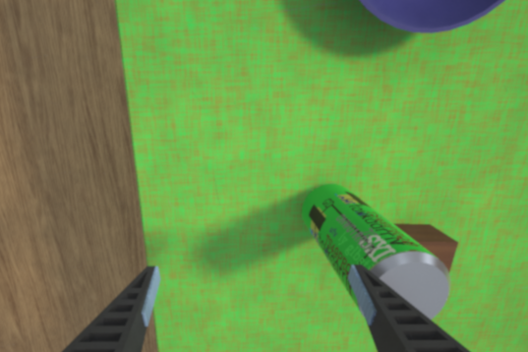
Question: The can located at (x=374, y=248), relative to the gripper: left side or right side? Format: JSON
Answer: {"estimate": "right"}

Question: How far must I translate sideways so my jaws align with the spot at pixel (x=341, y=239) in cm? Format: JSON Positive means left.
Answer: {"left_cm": -6.4}

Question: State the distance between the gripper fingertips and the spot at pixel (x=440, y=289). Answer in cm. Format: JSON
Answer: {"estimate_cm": 10.7}

